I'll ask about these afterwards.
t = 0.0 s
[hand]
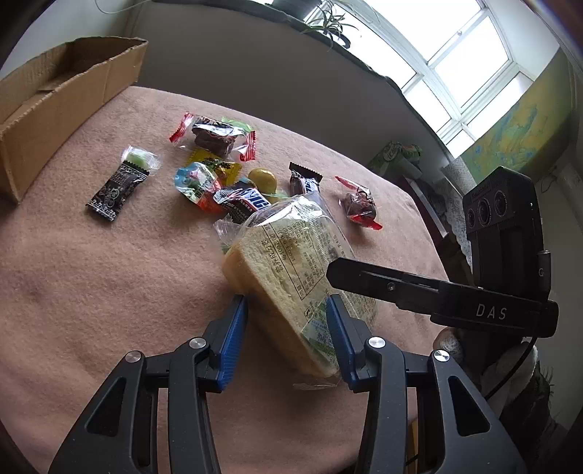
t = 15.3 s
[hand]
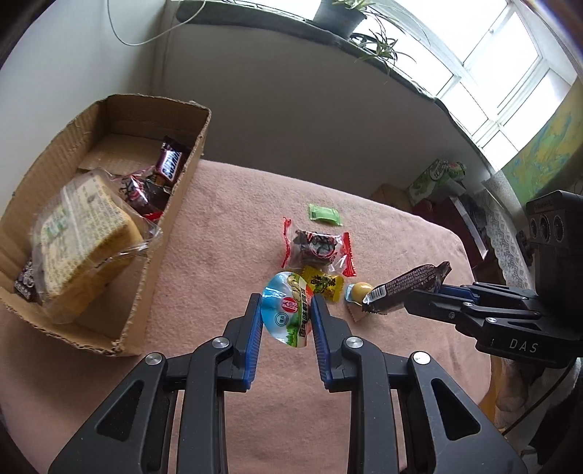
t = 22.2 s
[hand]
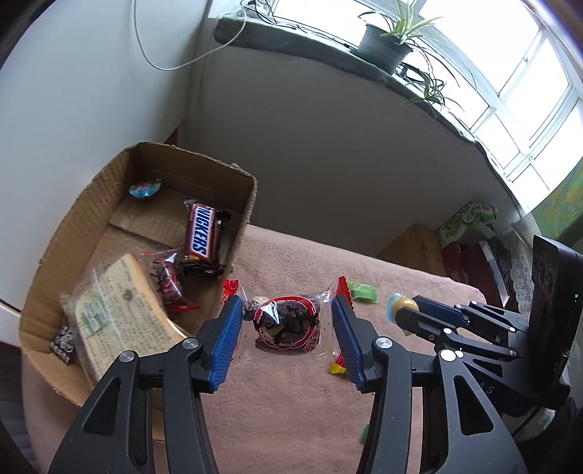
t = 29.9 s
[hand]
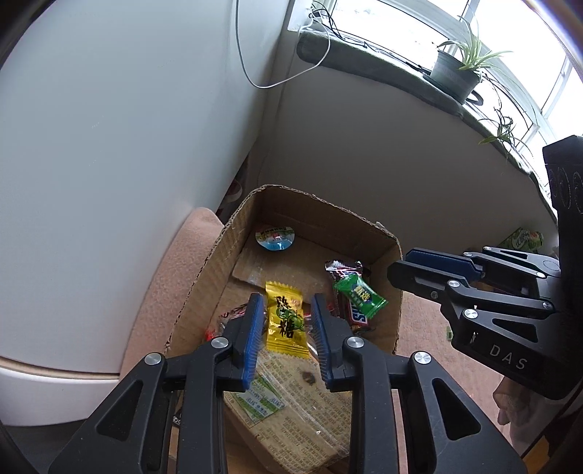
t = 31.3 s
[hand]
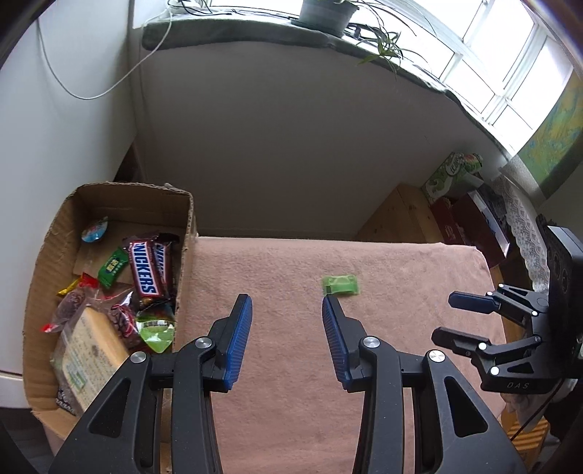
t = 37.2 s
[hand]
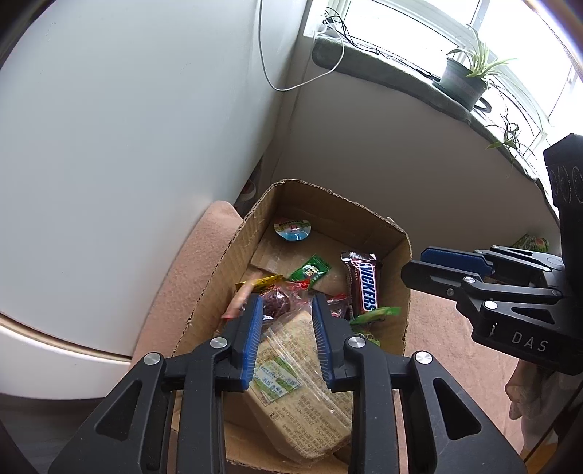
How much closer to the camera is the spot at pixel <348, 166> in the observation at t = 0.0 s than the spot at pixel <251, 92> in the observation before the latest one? 9.3 centimetres
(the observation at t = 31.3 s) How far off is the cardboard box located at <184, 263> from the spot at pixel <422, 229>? Approximately 82.9 centimetres
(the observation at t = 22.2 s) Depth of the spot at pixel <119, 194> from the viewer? Approximately 21.0 centimetres
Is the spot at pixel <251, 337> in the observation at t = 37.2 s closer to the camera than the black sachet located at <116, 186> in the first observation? Yes
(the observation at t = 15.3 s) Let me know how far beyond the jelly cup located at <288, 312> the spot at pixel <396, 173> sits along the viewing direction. Approximately 76.0 centimetres
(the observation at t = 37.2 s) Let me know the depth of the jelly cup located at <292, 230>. Approximately 24.6 centimetres
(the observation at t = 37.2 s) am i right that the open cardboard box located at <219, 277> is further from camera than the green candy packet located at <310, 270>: No
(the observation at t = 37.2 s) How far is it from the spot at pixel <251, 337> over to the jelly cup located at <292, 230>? Approximately 17.2 centimetres
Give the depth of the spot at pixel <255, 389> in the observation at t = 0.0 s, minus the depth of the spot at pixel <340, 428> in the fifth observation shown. -5.5 centimetres
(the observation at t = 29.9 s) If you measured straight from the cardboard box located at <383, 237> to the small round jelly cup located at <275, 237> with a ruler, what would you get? Approximately 11.6 centimetres
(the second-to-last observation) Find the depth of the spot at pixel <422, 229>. Approximately 74.0 centimetres
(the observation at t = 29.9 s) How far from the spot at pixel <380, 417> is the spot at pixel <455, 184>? Approximately 75.0 centimetres
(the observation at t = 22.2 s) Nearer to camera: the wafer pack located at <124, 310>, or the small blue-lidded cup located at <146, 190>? The wafer pack
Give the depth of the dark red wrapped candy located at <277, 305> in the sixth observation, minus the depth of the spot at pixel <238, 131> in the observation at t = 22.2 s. -40.6 centimetres
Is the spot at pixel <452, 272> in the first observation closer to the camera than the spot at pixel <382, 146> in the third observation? No
